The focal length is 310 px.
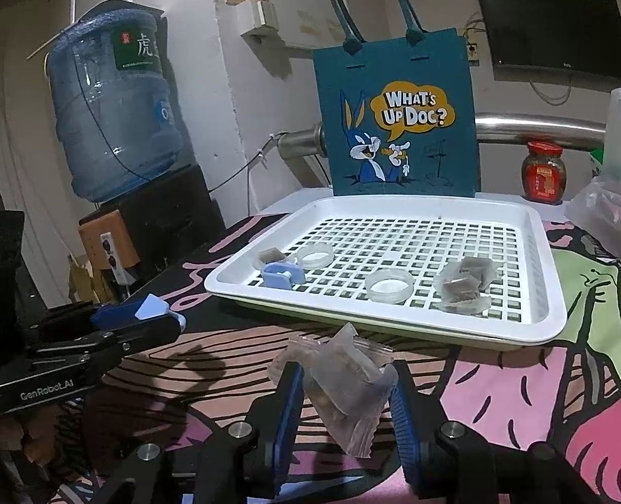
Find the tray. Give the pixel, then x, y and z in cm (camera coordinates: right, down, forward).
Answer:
(493,328), at (10.8, 4.3, 15.7)

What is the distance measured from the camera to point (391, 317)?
0.621 feet

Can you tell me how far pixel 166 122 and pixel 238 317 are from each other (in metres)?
0.458

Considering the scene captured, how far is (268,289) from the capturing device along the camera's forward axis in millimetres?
255

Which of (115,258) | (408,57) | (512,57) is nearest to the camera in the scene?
(408,57)

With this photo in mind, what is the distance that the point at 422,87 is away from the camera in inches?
16.82

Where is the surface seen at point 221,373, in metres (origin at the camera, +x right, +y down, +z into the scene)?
(-0.073, 0.095, 0.229)

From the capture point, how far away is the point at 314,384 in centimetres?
11.6

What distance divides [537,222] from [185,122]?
71.6 cm

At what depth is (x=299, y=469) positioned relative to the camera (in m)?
0.142

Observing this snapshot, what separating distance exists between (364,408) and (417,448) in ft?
0.149

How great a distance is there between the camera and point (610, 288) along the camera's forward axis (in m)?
0.190

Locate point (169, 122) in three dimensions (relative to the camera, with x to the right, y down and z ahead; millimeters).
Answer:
(-286, -266, 547)

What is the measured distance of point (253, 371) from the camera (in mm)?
223

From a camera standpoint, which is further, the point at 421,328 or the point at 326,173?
the point at 326,173

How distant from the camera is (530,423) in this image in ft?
0.406

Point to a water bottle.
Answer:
(113, 103)

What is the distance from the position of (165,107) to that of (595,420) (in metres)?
0.738

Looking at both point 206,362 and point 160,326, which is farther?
point 206,362
